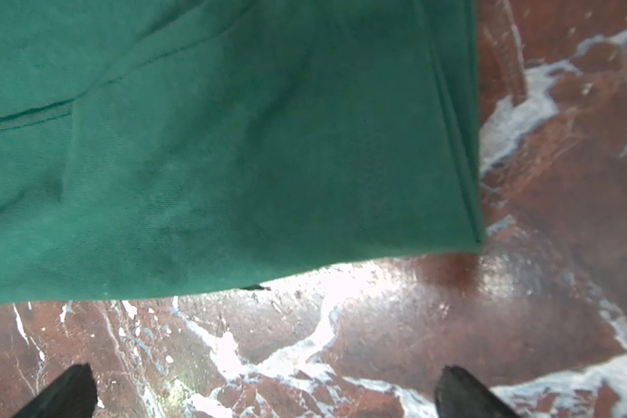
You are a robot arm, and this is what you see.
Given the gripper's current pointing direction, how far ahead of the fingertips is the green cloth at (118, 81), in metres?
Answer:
Looks like 0.060 metres.
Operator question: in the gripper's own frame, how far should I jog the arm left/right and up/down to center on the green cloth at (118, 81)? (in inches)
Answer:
It's 1.8 inches left and 2.4 inches up.
